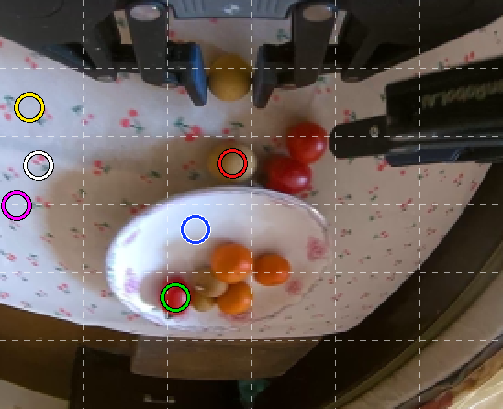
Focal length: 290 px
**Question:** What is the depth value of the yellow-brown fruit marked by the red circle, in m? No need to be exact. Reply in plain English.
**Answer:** In camera coordinates, the yellow-brown fruit marked by the red circle has a depth of 0.18 m.

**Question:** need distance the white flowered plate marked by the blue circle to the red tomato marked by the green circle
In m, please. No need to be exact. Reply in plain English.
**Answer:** As the crow flies, the white flowered plate marked by the blue circle to the red tomato marked by the green circle is 0.07 m.

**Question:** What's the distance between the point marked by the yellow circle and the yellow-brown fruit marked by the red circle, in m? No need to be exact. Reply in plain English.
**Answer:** The straight-line distance between the point marked by the yellow circle and the yellow-brown fruit marked by the red circle is 0.15 m.

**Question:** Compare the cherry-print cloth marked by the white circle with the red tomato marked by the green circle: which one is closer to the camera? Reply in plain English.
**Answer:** Between the red tomato marked by the green circle and the cherry-print cloth marked by the white circle, the nearer to the camera turns out to be the cherry-print cloth.

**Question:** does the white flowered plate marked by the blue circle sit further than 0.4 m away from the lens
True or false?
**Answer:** False

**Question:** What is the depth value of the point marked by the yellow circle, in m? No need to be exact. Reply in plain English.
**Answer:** The point marked by the yellow circle sits 0.15 m from the camera.

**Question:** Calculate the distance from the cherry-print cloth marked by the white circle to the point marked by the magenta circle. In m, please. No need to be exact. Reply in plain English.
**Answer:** In the real scene, the cherry-print cloth marked by the white circle and the point marked by the magenta circle are separated by 0.05 m, point to point.

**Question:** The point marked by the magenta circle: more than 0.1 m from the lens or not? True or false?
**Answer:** True

